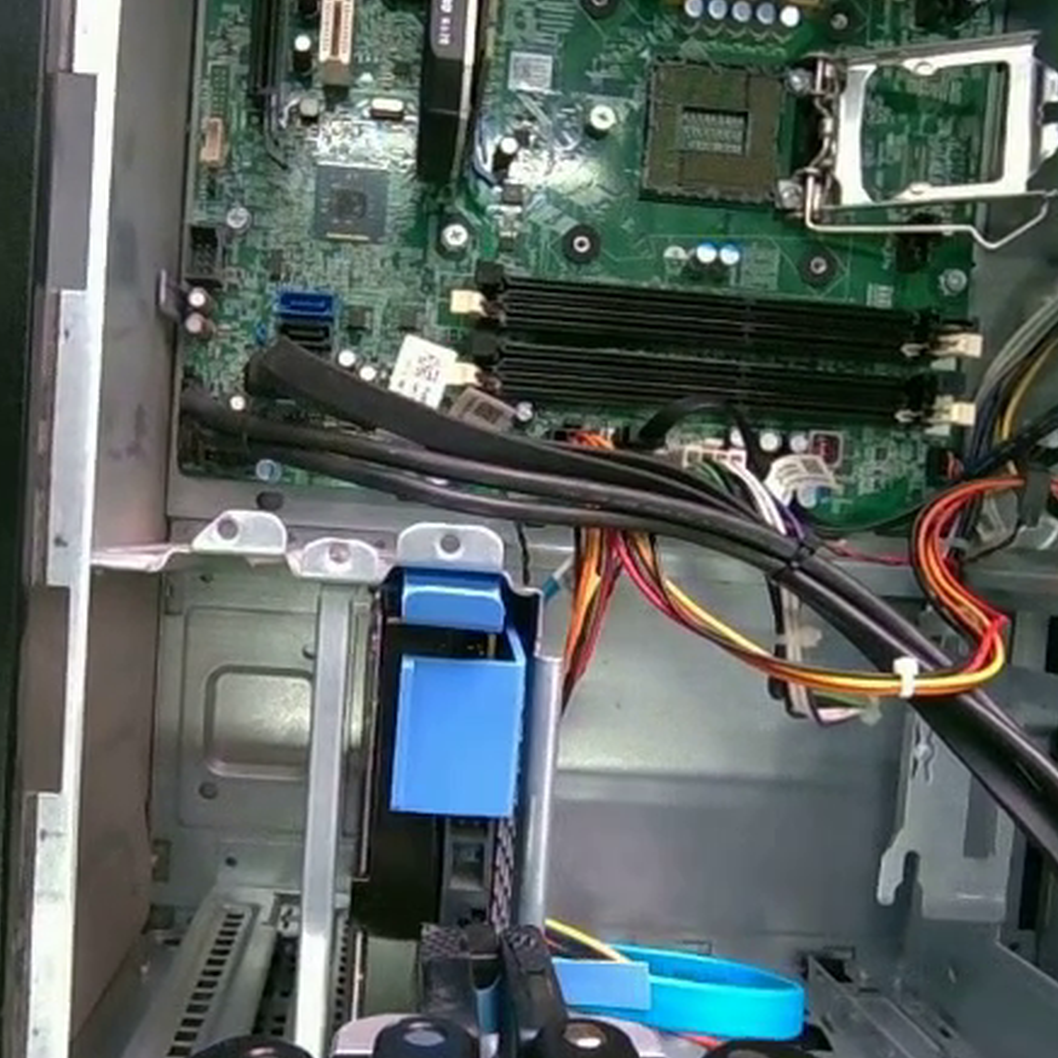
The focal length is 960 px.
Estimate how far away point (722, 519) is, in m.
0.236
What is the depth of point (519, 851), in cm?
17.0
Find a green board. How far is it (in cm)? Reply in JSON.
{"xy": [558, 61], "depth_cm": 29.2}
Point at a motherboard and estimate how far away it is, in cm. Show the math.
Position in the image: (514, 207)
Edges: (193, 204), (972, 263)
Size in pixels = √((972 - 193)² + (263 - 204)²) = 781 px
True size ≈ 24.3 cm
Depth = focal length · true size / size in pixels = 960 · 24.3 / 781 = 29.9 cm
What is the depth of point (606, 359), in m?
0.289
